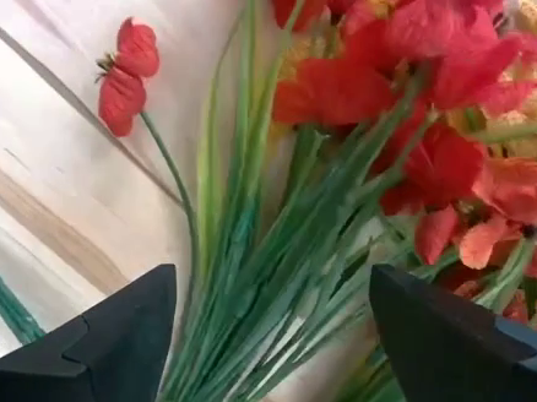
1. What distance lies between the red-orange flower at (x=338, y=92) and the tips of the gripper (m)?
0.060
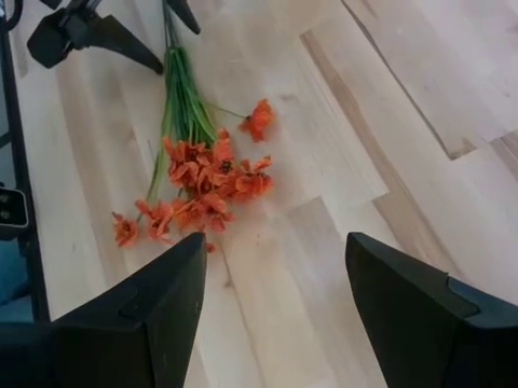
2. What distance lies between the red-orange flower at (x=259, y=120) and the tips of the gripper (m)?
0.192
